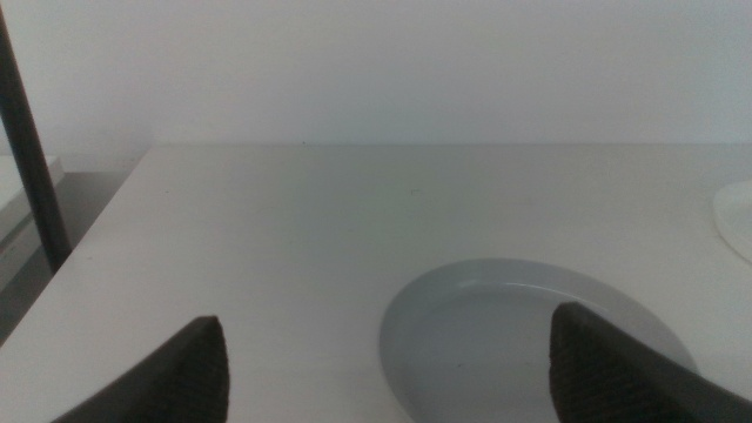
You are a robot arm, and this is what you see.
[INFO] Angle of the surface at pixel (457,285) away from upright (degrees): 32
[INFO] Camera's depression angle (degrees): 30
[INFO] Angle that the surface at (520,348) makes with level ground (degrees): 1
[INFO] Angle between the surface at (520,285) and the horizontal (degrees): 54
